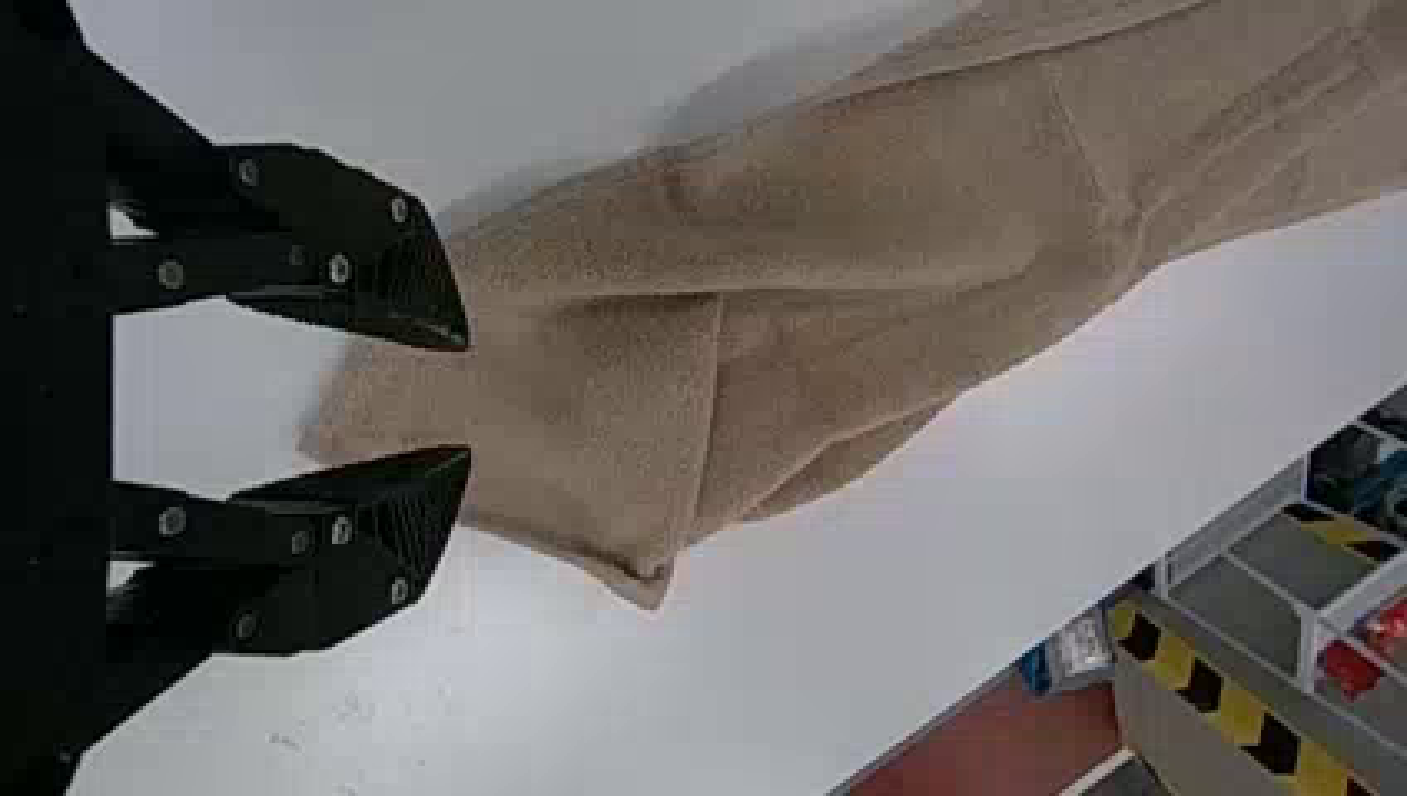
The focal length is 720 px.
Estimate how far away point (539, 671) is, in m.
0.386
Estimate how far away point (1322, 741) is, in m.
1.702
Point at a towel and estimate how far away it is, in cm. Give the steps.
Location: (744, 300)
Edge pixels: (789, 106), (953, 398)
Apparent span = √((953 − 789)² + (398 − 106)²) = 335 px
True span ≈ 16.7 cm
Distance from the camera = focal length × true span / apparent span = 720 × 16.7 / 335 = 35.9 cm
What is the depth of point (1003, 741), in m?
2.256
